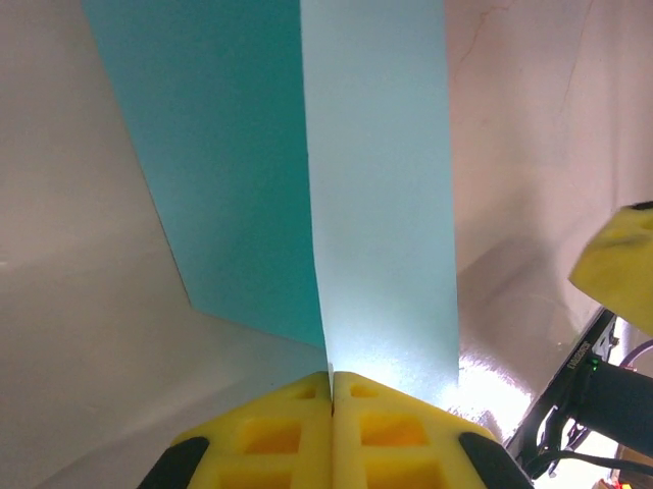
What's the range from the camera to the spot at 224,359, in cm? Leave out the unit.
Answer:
10.5
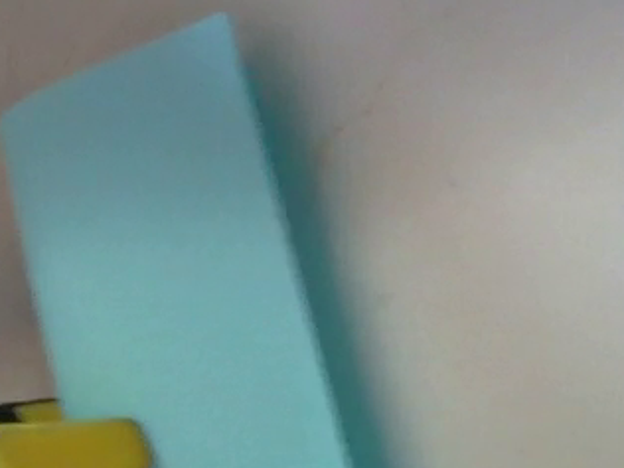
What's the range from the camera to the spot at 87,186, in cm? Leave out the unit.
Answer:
20.3
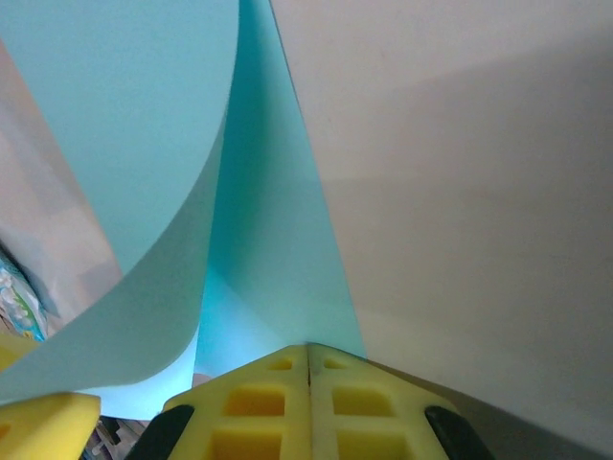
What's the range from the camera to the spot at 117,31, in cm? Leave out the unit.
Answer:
8.3
